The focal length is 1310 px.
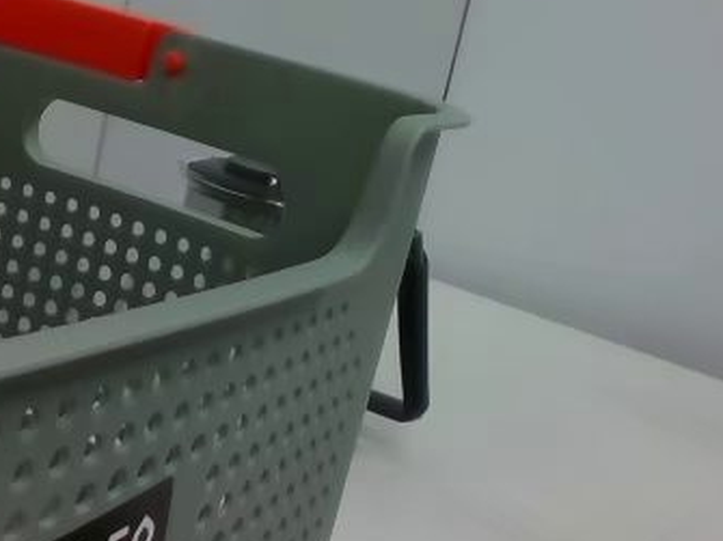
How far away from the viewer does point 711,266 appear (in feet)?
3.145

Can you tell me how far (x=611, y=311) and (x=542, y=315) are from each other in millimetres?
54

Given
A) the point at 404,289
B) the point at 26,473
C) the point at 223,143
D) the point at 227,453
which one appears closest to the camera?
the point at 26,473

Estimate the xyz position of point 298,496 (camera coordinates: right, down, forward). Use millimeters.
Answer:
(-18, 63, 372)

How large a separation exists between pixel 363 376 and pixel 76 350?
6.74 inches

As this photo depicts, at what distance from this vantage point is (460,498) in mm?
621

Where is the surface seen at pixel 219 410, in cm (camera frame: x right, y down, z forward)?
(-3.3, 3.2, 30.3)

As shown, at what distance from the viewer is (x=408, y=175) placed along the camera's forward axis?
0.348 m

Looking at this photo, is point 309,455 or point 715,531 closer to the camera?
point 309,455

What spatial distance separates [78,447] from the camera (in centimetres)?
25.3

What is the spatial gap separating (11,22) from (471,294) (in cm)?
56.5

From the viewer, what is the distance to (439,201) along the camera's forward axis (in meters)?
1.034

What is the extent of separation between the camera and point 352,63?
88.1 centimetres

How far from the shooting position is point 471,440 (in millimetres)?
696

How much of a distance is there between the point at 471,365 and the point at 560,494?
0.573ft

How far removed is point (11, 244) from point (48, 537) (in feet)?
0.848

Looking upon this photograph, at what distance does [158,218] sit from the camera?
0.471 metres

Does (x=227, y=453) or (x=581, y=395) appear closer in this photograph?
(x=227, y=453)

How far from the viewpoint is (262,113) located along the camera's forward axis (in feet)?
1.453

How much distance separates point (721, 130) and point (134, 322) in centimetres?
75.7

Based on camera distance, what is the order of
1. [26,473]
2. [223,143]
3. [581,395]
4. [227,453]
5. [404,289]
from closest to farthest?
[26,473] → [227,453] → [223,143] → [404,289] → [581,395]

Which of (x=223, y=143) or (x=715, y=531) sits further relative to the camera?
(x=715, y=531)

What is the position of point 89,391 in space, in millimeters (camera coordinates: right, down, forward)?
(-52, 23, 250)
